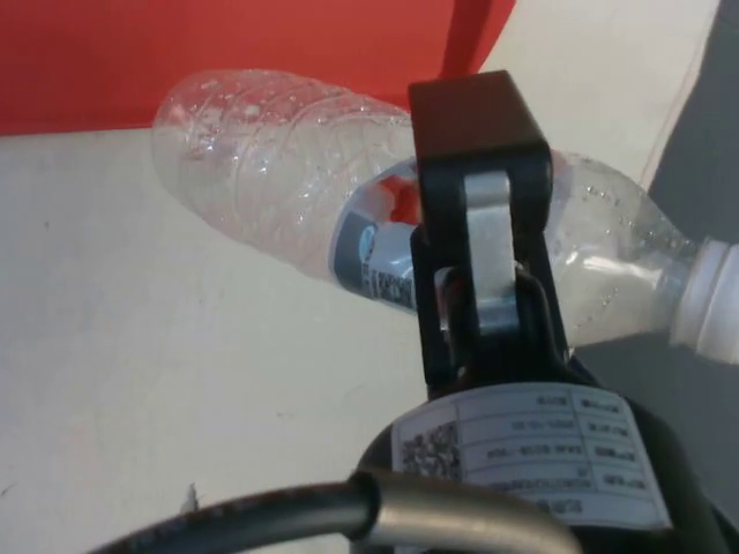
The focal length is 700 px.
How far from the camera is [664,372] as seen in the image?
4.764 ft

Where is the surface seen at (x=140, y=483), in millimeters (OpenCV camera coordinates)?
(-204, 171, 625)

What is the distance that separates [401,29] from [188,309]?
0.257m

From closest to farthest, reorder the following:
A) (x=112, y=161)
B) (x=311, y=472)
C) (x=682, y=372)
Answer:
(x=112, y=161) → (x=311, y=472) → (x=682, y=372)

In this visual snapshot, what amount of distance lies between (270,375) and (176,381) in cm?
8.2

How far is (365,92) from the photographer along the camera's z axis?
0.490 meters

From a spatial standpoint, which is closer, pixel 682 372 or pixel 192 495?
pixel 192 495

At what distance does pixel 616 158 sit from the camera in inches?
25.01

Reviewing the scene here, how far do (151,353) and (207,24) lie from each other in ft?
0.834

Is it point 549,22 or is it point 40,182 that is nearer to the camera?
point 40,182

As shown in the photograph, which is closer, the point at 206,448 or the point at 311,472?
the point at 206,448

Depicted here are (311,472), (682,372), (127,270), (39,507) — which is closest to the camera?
(127,270)

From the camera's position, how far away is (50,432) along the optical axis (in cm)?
55.1

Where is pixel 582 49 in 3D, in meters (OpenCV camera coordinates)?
(0.164, -0.187, 0.550)

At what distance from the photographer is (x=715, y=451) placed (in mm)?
1387

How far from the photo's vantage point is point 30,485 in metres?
0.574

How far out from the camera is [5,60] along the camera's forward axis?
38.9 cm

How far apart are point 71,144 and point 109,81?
0.047 metres

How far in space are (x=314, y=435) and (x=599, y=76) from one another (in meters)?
0.414

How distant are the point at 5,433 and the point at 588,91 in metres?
0.530

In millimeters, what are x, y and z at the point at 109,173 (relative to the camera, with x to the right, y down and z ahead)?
(-167, -74, 451)

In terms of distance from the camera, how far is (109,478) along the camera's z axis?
60.6 centimetres

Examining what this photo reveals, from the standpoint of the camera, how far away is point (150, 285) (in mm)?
511
